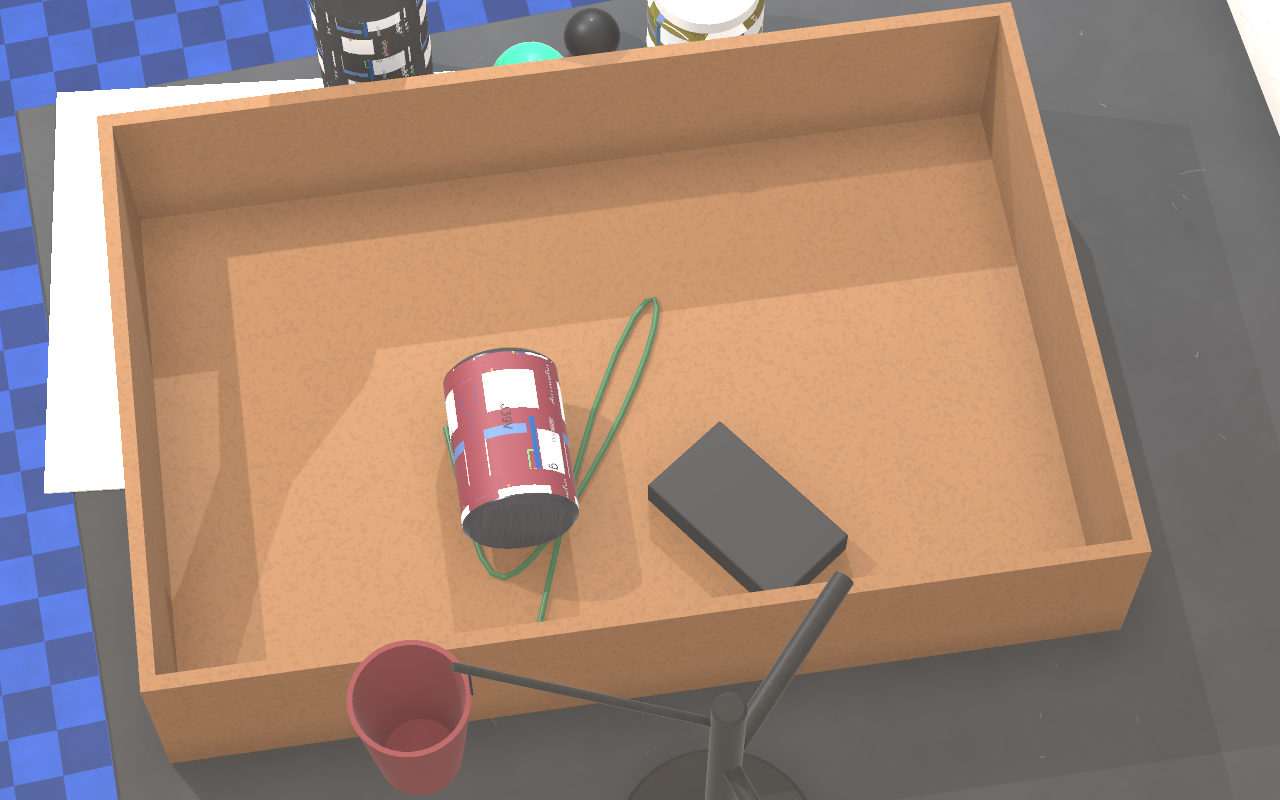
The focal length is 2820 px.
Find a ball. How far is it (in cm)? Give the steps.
Location: (591, 32)
Edge pixels: (563, 34), (618, 27)
Apparent size = √((618 − 563)² + (34 − 27)²) = 55 px
Actual size ≈ 3.9 cm
Distance from the camera = focal length × actual size / apparent size = 2820 × 3.9 / 55 = 200.0 cm
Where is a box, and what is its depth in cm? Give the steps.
Location: (746, 514)
Edge pixels: (711, 556), (783, 478)
Apparent size = √((783 − 711)² + (556 − 478)²) = 106 px
Actual size ≈ 6.9 cm
Distance from the camera = focal length × actual size / apparent size = 2820 × 6.9 / 106 = 183.6 cm
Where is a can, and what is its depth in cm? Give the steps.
Location: (510, 448)
Edge pixels: (496, 349), (524, 547)
Apparent size = √((524 − 496)² + (547 − 349)²) = 200 px
Actual size ≈ 12.7 cm
Distance from the camera = focal length × actual size / apparent size = 2820 × 12.7 / 200 = 179.1 cm
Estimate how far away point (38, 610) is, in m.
2.713
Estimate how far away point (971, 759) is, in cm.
174.5
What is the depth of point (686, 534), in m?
1.807
